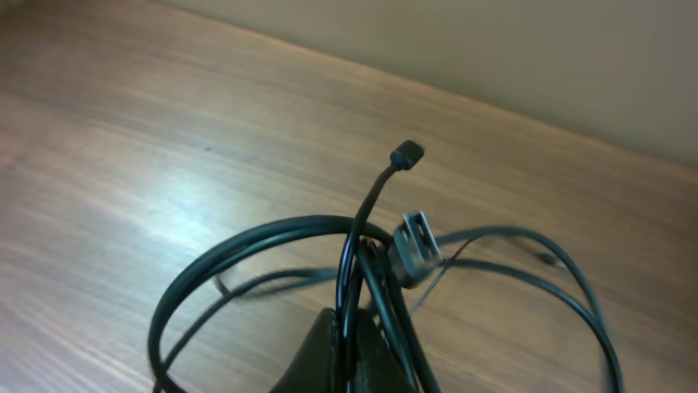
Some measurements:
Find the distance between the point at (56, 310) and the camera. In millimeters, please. 406mm
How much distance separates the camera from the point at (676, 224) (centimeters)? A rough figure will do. 46cm
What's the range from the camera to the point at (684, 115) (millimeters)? 451mm
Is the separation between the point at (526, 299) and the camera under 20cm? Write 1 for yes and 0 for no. 0
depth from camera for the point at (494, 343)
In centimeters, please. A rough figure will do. 39cm
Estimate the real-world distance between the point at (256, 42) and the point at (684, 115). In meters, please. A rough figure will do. 0.63m
